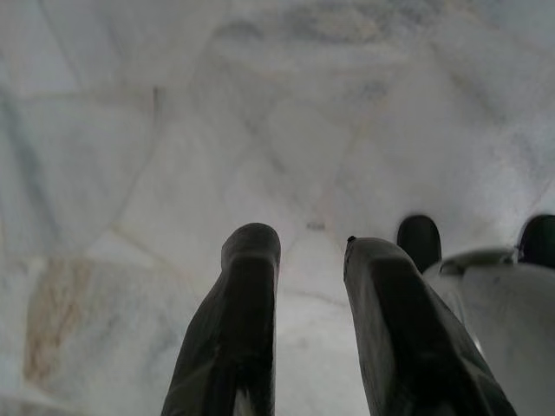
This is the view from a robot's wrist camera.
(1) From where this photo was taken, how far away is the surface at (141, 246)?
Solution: Depth: 699 millimeters.
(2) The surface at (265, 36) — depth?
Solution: Looks like 638 millimeters.
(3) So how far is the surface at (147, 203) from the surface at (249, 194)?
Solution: They're about 206 millimeters apart.
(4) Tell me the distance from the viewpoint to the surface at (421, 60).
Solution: The surface at (421, 60) sits about 605 millimeters away.
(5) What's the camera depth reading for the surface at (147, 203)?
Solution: 693 millimeters from the camera.
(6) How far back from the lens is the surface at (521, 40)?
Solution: 585 millimeters from the camera.
